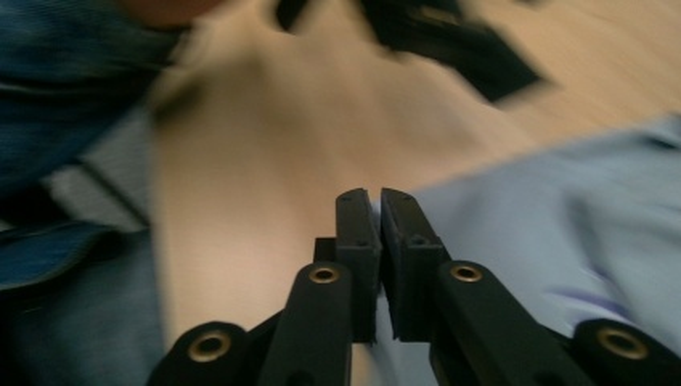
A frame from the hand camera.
Query: Report the depth value at the point at <604, 225>.
Result: 173mm
Query: closer one? the point at <493, 301> / the point at <195, 211>
Result: the point at <493, 301>
Query: I'd like to know which is nearer the camera: the point at <485, 293> or the blue T-shirt at <553, 217>.
Result: the point at <485, 293>
Query: The point at <375, 164> — depth?
Result: 220mm
Query: What's the straight distance from the blue T-shirt at <553, 217> over to the point at <195, 211>?
Result: 208mm
